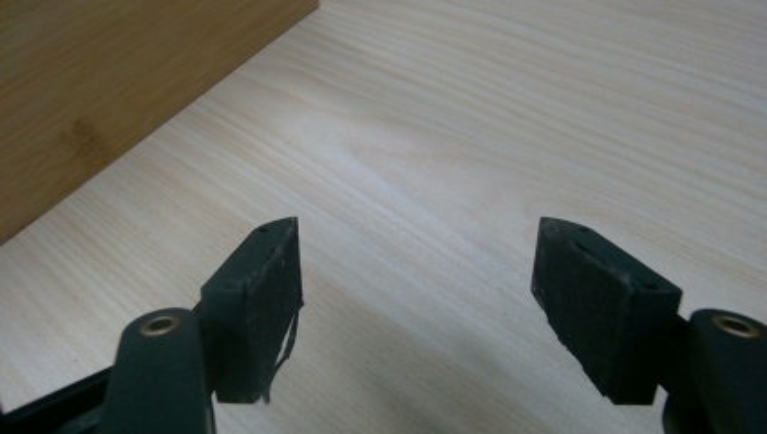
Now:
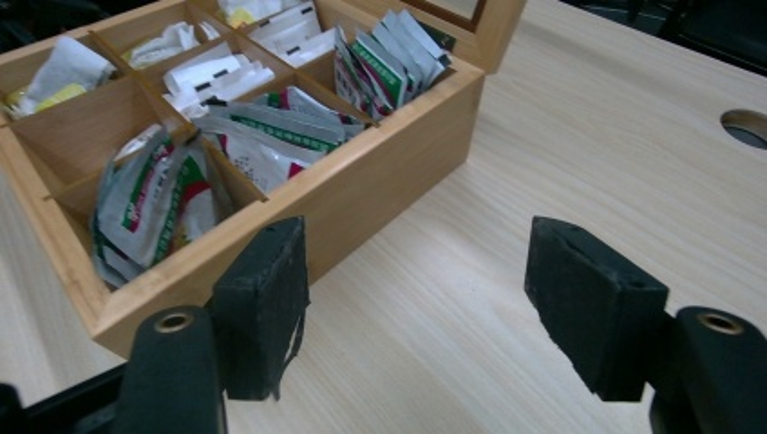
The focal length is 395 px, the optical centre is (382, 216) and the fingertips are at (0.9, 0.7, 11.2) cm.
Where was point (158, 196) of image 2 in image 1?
out of view
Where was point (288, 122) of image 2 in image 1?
out of view
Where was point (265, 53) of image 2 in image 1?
out of view
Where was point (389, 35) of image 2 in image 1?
out of view
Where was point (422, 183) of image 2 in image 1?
[261, 35]
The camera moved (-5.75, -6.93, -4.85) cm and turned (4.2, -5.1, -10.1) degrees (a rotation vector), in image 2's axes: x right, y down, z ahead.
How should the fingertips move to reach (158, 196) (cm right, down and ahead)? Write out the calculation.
Match in image 1: out of view, so can't triangulate
Depth by eye ≈ 18.8 cm
Right of the camera = (x - centre x) · depth / focal length = (158 - 382) · 18.8 / 395 = -10.7 cm
Down from the camera = (y - centre y) · depth / focal length = (196 - 216) · 18.8 / 395 = -1.0 cm
From the fingertips = (right, down, depth) - fingertips = (-10.7, -1.0, 18.8) - (0.9, 0.7, 11.2) = (-11.6, -1.7, 7.6) cm
If I closed now, would that point be between the fingertips? no
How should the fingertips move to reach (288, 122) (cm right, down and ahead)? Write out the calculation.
Match in image 1: out of view, so can't triangulate
Depth by eye ≈ 19.9 cm
Right of the camera = (x - centre x) · depth / focal length = (288 - 382) · 19.9 / 395 = -4.7 cm
Down from the camera = (y - centre y) · depth / focal length = (122 - 216) · 19.9 / 395 = -4.7 cm
From the fingertips = (right, down, depth) - fingertips = (-4.7, -4.7, 19.9) - (0.9, 0.7, 11.2) = (-5.6, -5.4, 8.7) cm
If I closed now, would that point be between the fingertips? no
